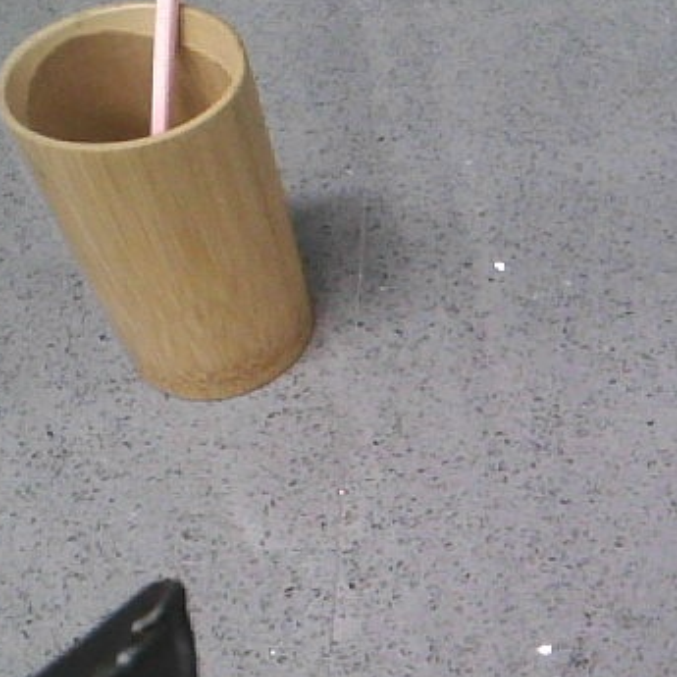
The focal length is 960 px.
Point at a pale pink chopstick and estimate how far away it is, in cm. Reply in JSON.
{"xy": [165, 42], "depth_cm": 33.0}
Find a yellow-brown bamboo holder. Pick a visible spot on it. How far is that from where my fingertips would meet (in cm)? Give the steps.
Where the fingertips would meet: at (491, 642), depth ≈ 11.7 cm
Yellow-brown bamboo holder: at (173, 218), depth ≈ 31.4 cm
Ahead = object depth − fingertip depth = 31.4 − 11.7 = 19.7 cm
Right of the fingertips ≈ -9.8 cm
Down from the fingertips ≈ -8.3 cm
Total distance = √(ahead² + right² + down²) = √(19.7² + (-9.8)² + (-8.3)²) = 23.5 cm
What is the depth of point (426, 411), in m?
0.388
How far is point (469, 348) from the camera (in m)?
0.408
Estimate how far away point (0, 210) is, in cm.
46.9
